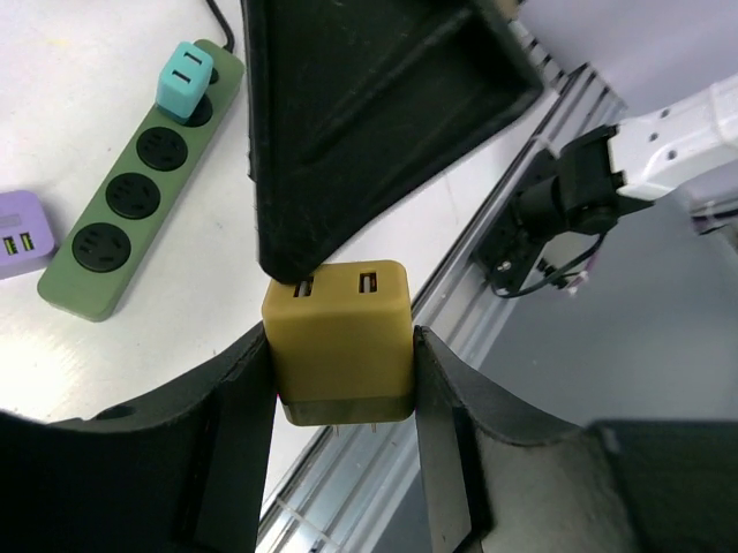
What distance is there between the green power strip at (121,219) and the teal charger at (182,81) in metres? Answer: 0.109
0.024 m of clearance, enough for the yellow USB charger at (337,340)? Answer: no
How long is the teal charger at (182,81) in reality in metres? Answer: 0.053
Which has the larger depth value, the yellow USB charger at (337,340) or the green power strip? Answer: green power strip
What is the distance between the camera and the teal charger at (182,81) in metres? Answer: 0.319
